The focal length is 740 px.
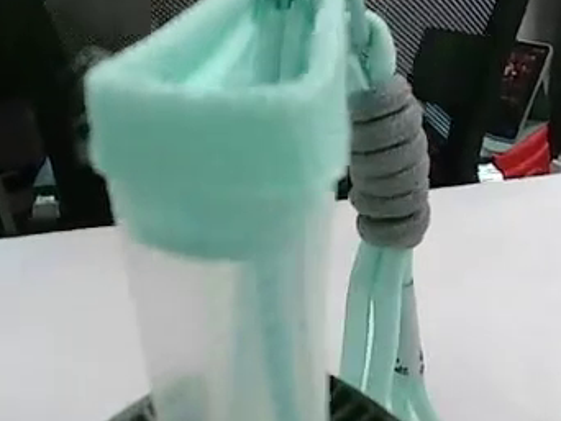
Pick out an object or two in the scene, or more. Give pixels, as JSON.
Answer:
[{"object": "pouch", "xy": [225, 277]}, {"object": "grey toggle", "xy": [391, 171]}]

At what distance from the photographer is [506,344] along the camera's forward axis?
339 mm

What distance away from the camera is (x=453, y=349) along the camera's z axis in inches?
13.23

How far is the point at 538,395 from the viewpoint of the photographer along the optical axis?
0.315 m

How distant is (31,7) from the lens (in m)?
0.602

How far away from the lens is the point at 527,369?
32.7cm
